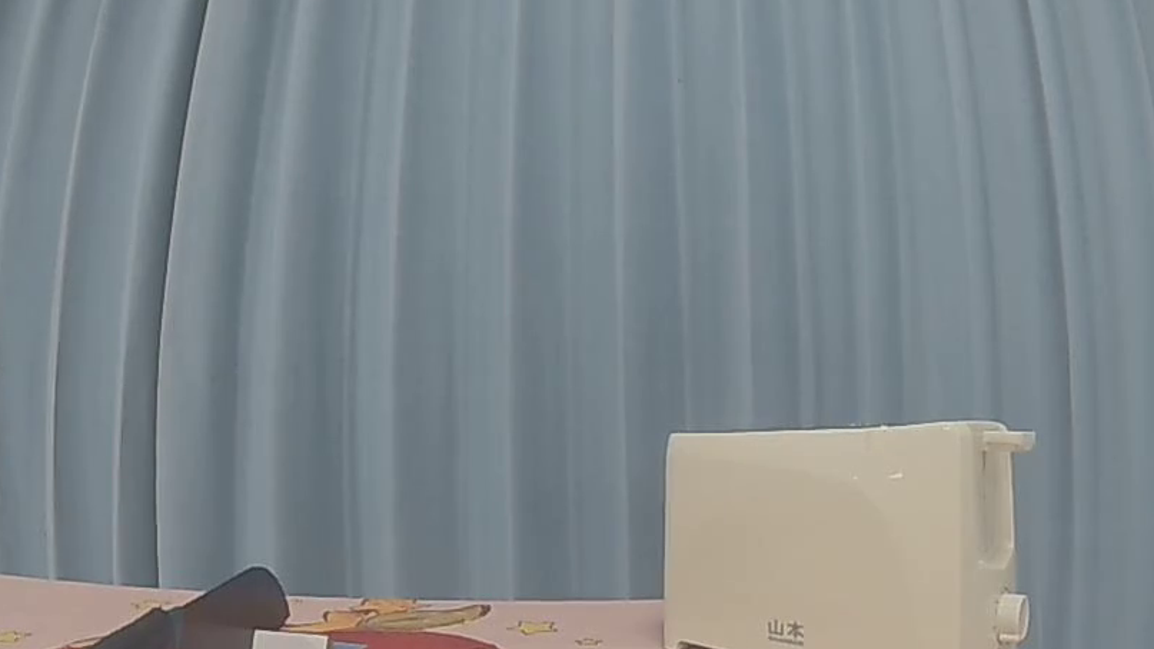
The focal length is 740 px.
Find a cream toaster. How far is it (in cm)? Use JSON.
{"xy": [850, 551], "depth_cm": 43.0}
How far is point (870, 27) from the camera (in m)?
1.252
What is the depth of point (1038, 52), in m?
1.241
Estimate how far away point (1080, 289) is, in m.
1.232
